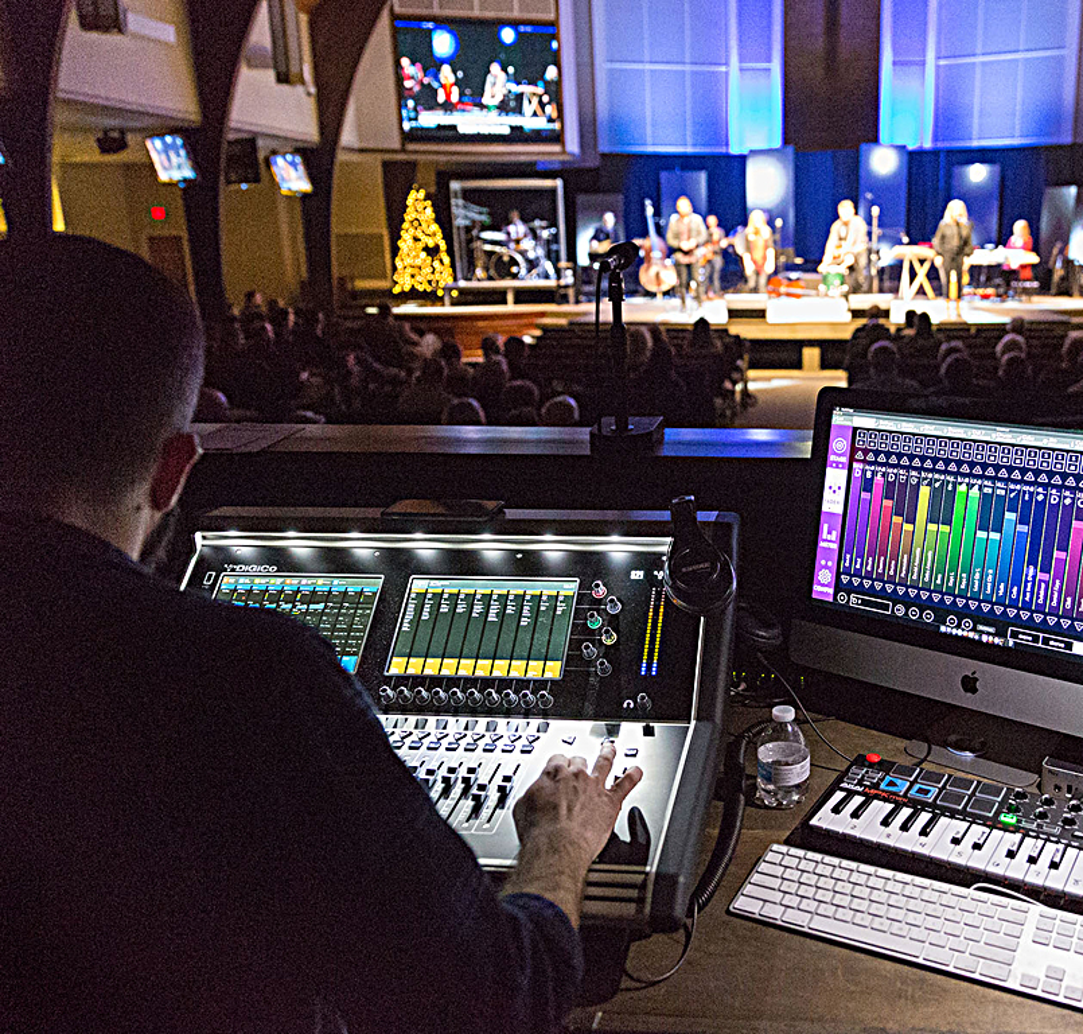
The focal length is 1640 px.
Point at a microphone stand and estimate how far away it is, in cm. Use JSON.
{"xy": [620, 422], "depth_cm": 304.6}
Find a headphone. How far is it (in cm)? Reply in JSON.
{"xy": [696, 564], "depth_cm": 263.3}
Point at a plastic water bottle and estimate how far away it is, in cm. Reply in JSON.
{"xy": [782, 762], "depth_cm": 259.2}
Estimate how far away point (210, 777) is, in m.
1.86
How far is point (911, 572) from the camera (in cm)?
265.6
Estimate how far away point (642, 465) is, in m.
3.04
